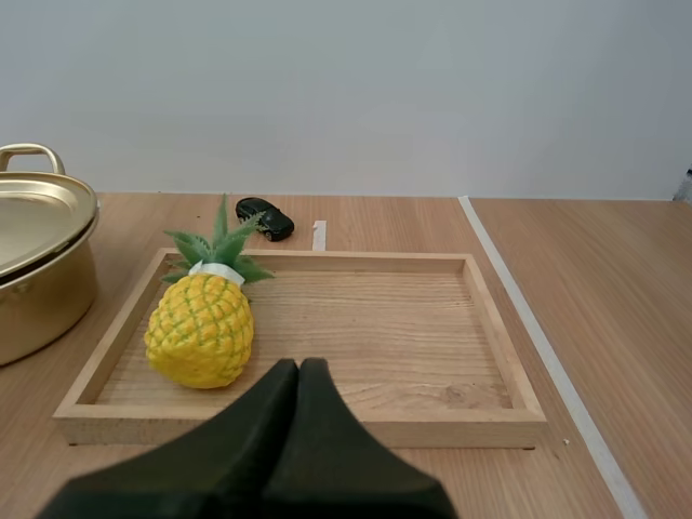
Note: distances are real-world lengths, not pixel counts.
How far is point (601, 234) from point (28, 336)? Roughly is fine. Roughly 51 cm.
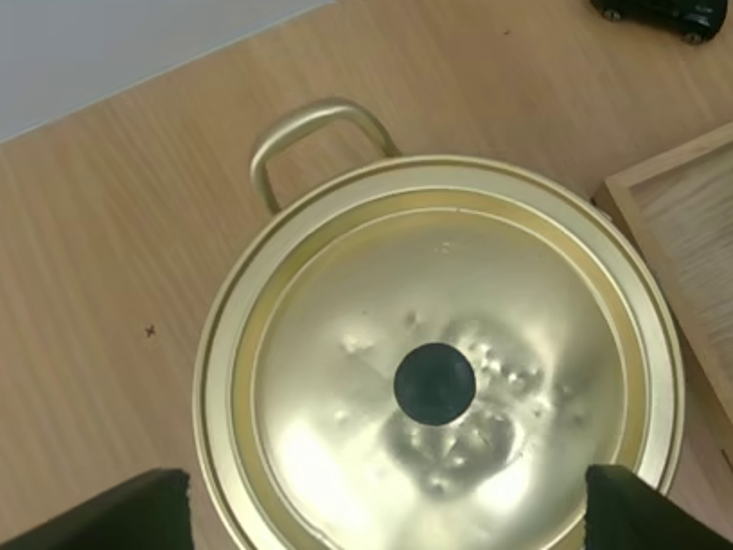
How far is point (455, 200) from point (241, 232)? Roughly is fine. Roughly 12 cm.
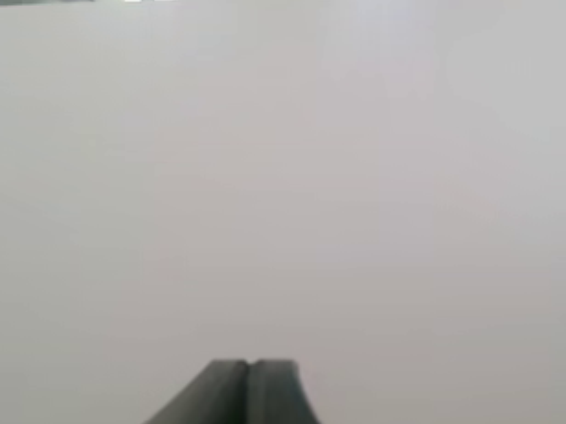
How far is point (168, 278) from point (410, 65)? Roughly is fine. Roughly 27 cm.
